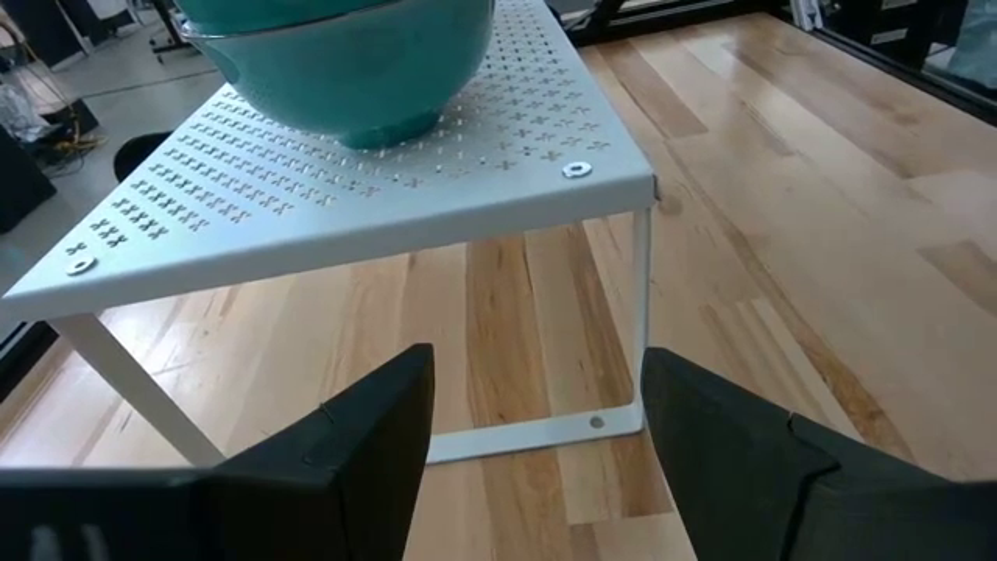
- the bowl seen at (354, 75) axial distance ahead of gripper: 2.9 inches
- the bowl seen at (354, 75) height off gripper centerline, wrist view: up 2.5 inches
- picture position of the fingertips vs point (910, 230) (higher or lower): lower
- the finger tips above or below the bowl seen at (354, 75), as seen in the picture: below
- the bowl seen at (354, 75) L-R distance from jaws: left 2.2 inches
